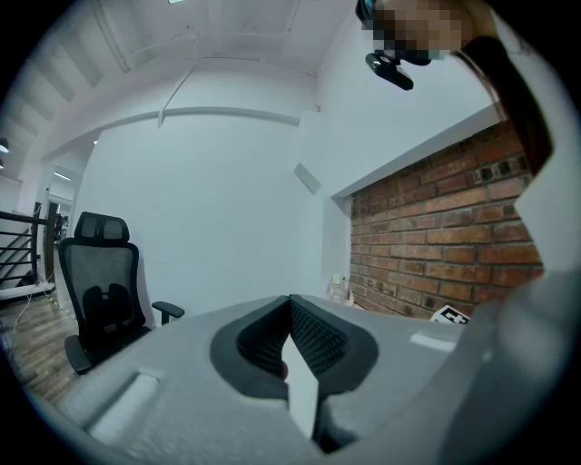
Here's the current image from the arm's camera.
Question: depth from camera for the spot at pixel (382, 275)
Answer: 56.9 centimeters

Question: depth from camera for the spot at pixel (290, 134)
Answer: 96.5 centimeters

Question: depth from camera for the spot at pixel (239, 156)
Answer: 86.6 centimeters

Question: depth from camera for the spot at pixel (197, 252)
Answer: 75.9 centimeters

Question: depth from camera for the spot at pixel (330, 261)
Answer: 81.0 centimeters

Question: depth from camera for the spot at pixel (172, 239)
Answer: 72.4 centimeters

